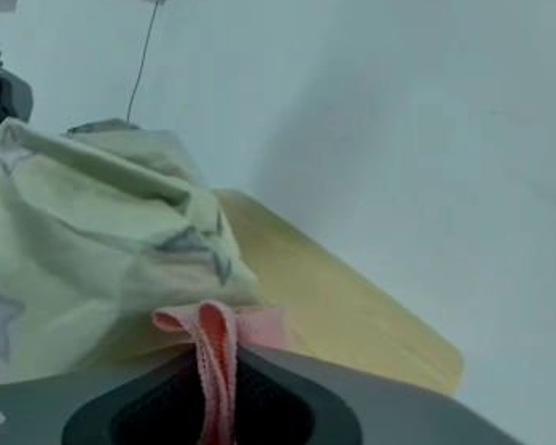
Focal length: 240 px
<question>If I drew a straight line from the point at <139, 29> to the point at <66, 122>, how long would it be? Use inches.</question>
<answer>21.7in</answer>
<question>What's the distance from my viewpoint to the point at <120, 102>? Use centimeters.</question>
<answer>90.2cm</answer>
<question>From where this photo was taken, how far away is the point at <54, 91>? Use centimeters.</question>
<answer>68.1cm</answer>
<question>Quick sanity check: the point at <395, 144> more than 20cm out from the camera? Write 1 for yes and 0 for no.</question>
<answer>1</answer>
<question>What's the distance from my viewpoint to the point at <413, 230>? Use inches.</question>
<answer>14.2in</answer>
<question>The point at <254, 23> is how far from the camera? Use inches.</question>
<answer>22.0in</answer>
